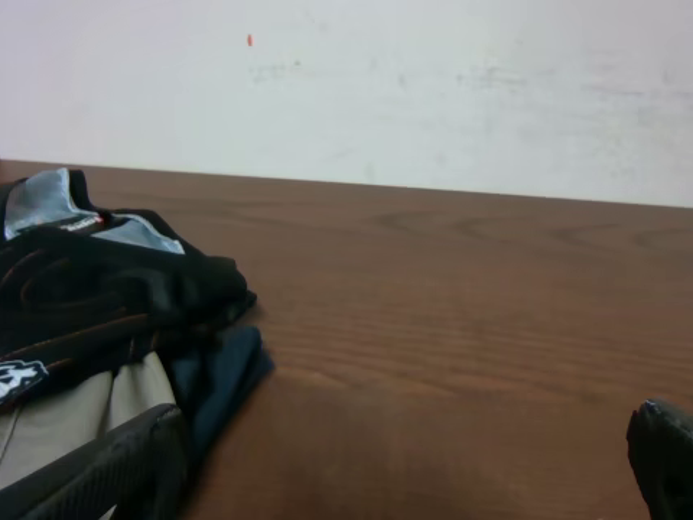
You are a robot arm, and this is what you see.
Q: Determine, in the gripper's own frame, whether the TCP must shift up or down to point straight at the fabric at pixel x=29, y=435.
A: Down.
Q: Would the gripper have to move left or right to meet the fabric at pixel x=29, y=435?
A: Left.
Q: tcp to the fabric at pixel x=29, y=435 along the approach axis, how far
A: 2.5 in.
